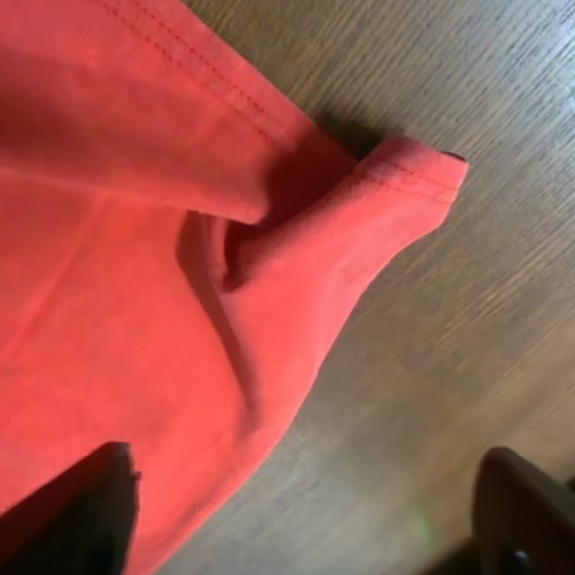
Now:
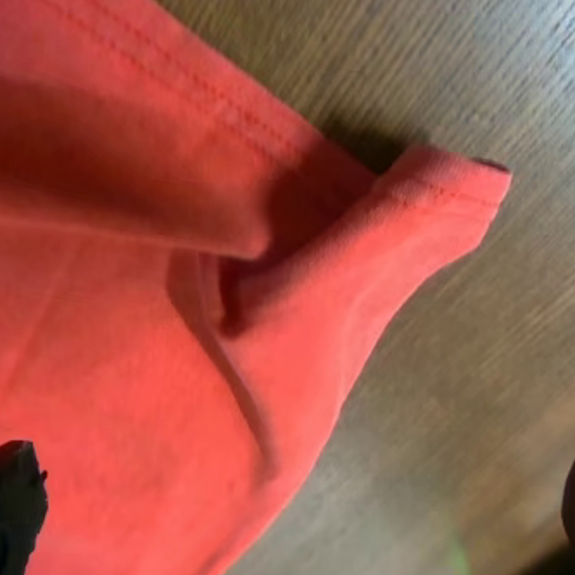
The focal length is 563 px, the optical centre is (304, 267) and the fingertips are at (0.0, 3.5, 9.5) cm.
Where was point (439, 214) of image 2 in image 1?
[408, 193]
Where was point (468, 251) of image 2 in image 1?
[433, 229]
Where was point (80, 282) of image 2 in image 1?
[102, 238]
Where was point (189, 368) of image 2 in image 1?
[188, 323]
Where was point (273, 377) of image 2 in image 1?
[263, 331]
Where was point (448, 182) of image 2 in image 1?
[416, 166]
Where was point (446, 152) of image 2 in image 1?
[416, 142]
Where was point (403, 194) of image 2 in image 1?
[379, 174]
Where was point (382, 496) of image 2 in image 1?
[352, 453]
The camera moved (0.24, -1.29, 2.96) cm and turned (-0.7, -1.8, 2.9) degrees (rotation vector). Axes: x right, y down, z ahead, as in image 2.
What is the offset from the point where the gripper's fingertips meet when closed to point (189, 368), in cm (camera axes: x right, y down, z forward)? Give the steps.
Same point in image 1: (188, 323)
Lens distortion: small
Without the rotation = (188, 323) rotated by (0.7, 1.8, -2.9) degrees = (209, 321)
Parallax in y = 321 - 368 = -47 px
Pixels from centre = 321 - 267 = 54 px
Depth = (focal length · move down - pixels from centre · move ahead) / parallax = (563 · (-1.29) - 54 · 2.96) / (-47) = (-726.27 - 159.84) / (-47) = -886.11 / (-47) = 18.9 cm
Right of the camera = (x - centre x) · depth / focal length = (189 - 304) · 18.9 / 563 = -3.9 cm
Down from the camera = (y - centre y) · depth / focal length = (368 - 267) · 18.9 / 563 = 3.4 cm
Offset = (right, down, depth) - fingertips = (-3.9, 3.4, 18.9) - (0.0, 3.5, 9.5) = (-3.9, -0.1, 9.4) cm
Between the fingers? no
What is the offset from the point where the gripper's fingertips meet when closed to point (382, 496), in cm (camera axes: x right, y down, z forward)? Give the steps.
Same point in image 1: (352, 453)
Lens distortion: small
Without the rotation = (352, 453) rotated by (0.7, 1.8, -2.9) degrees = (379, 443)
Parallax in y = 443 - 496 = -53 px
Pixels from centre = 443 - 267 = 176 px
Depth = (focal length · move down - pixels from centre · move ahead) / parallax = (563 · (-1.29) - 176 · 2.96) / (-53) = (-726.27 - 520.96) / (-53) = -1247.23 / (-53) = 23.5 cm
Right of the camera = (x - centre x) · depth / focal length = (382 - 304) · 23.5 / 563 = 3.3 cm
Down from the camera = (y - centre y) · depth / focal length = (496 - 267) · 23.5 / 563 = 9.6 cm
Offset = (right, down, depth) - fingertips = (3.3, 9.6, 23.5) - (0.0, 3.5, 9.5) = (3.3, 6.1, 14.0) cm
Between the fingers? no
